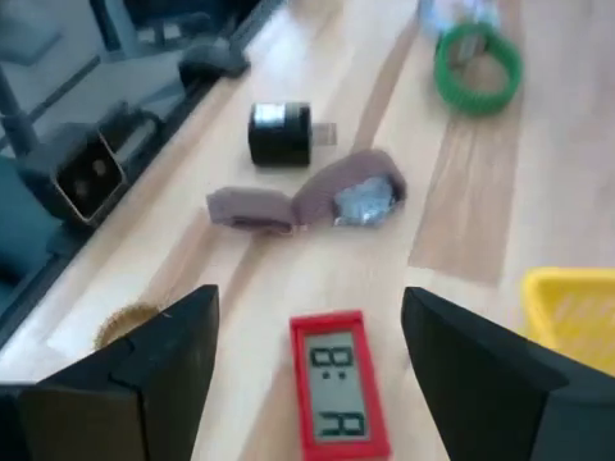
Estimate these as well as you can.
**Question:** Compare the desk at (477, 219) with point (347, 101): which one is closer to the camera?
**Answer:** the desk at (477, 219)

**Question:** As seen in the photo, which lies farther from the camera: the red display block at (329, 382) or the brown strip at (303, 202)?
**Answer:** the brown strip

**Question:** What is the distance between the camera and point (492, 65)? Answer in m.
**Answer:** 0.330 meters

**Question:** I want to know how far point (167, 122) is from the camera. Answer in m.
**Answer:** 0.315 meters

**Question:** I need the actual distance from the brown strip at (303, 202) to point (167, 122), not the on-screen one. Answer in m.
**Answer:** 0.146 meters

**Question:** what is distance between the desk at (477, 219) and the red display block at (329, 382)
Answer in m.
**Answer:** 0.128 meters

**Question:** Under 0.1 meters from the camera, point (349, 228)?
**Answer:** no

